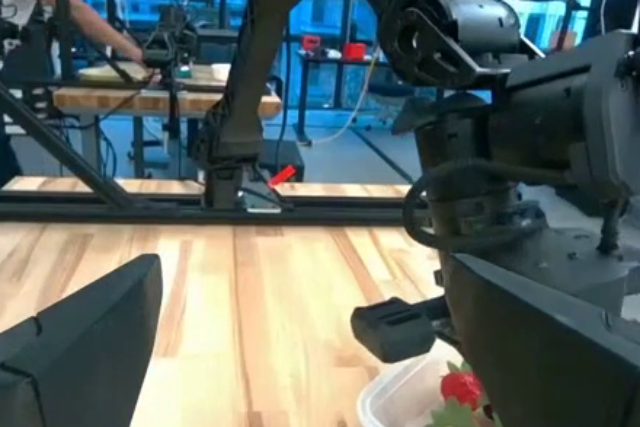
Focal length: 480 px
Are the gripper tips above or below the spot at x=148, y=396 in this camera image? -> above
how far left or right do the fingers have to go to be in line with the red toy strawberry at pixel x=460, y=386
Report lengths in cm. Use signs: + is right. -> 13.6
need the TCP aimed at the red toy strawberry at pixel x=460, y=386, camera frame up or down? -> down
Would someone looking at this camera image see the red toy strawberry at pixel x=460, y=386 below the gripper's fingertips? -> yes
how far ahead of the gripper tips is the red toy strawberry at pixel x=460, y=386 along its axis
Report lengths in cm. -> 19.5
